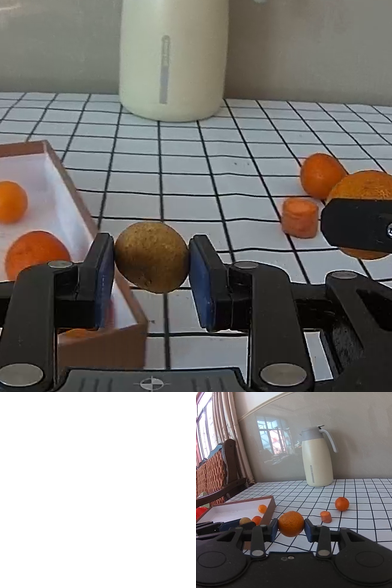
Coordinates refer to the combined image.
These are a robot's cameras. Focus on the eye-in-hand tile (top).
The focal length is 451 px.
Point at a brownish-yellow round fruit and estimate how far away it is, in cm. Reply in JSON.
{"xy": [153, 255], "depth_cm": 13.8}
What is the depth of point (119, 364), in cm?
17.8
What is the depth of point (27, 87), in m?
0.662
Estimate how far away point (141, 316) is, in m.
0.183
